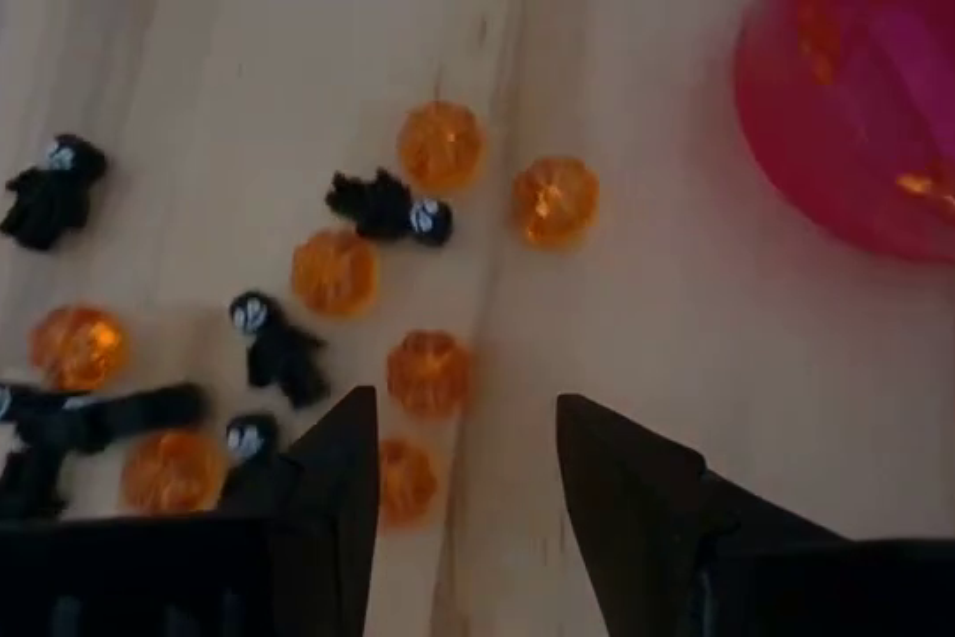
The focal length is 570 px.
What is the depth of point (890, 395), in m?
0.150
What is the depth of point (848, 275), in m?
0.154
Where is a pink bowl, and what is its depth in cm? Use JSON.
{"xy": [874, 87], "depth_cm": 15.6}
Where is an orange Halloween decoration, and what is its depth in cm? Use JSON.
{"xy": [76, 342], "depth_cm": 15.9}
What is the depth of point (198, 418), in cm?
15.7
